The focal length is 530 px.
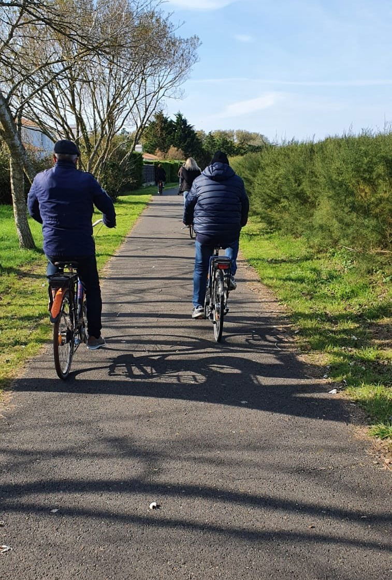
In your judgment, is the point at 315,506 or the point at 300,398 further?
the point at 300,398

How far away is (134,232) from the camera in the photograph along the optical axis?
17.1 metres

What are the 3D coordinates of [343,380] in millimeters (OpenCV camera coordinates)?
(1393, 853, 4984)

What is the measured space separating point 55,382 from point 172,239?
424 inches

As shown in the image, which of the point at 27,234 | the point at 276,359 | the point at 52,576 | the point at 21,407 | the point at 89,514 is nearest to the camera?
the point at 52,576

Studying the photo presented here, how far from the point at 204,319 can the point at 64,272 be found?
247 centimetres

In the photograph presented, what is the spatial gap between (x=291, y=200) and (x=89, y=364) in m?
9.47

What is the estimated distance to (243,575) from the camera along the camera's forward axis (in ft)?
8.09

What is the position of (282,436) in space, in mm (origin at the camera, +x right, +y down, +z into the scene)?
(637, 1080, 3879)

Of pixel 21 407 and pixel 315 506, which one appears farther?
pixel 21 407

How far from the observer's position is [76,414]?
4.17 metres

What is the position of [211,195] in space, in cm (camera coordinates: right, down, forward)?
(18, -112, 624)

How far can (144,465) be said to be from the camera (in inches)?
135

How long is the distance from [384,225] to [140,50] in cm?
784

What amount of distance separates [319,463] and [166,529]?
1.22 metres

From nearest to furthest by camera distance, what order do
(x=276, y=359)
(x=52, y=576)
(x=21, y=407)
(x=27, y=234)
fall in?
(x=52, y=576)
(x=21, y=407)
(x=276, y=359)
(x=27, y=234)

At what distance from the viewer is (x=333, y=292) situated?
28.0ft

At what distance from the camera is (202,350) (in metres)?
5.84

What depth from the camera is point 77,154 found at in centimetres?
493

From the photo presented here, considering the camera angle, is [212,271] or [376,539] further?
[212,271]

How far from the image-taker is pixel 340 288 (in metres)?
8.60

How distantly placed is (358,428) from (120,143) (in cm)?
2659

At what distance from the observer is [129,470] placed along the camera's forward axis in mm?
3346
